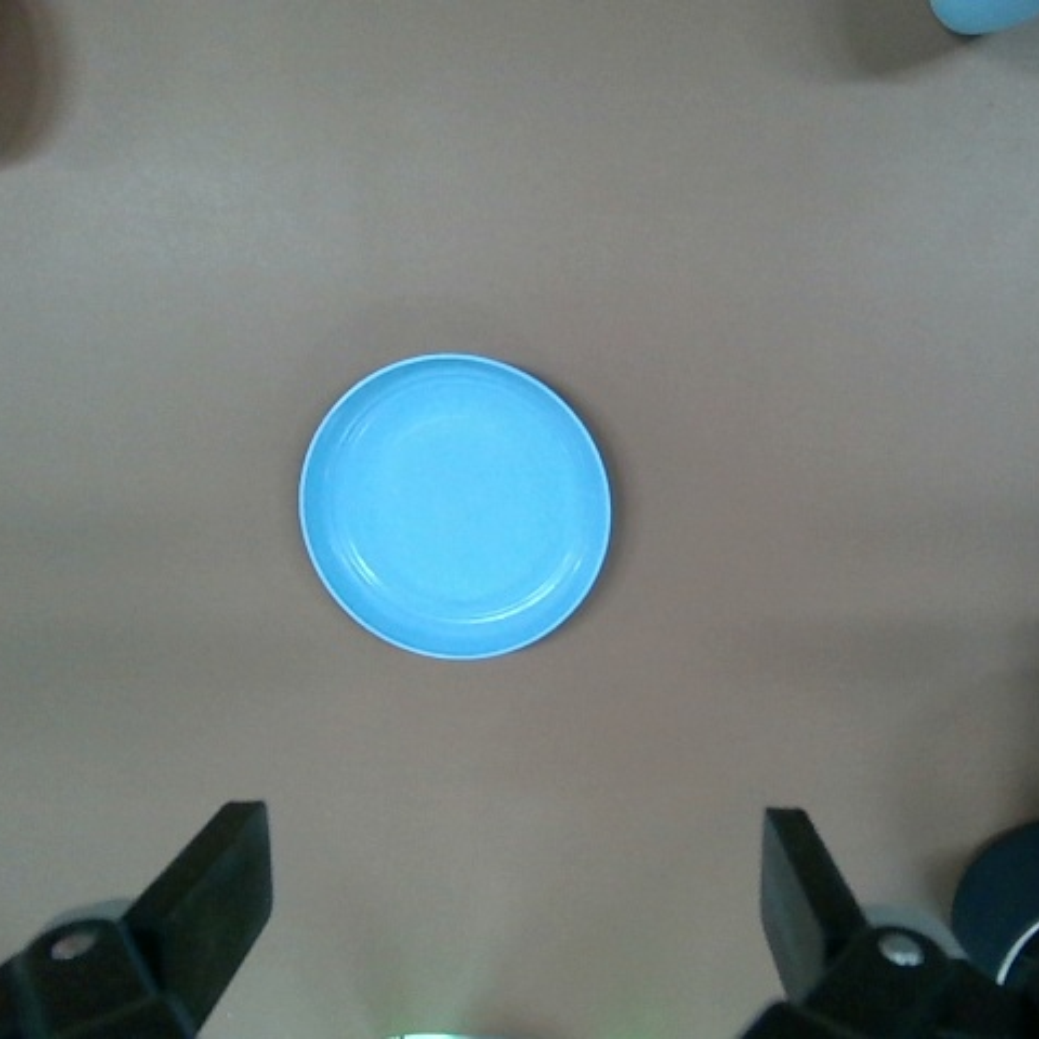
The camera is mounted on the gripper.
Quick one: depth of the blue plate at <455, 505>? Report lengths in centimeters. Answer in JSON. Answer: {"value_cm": 55.1}
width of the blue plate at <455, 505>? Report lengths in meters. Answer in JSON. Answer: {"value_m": 0.202}
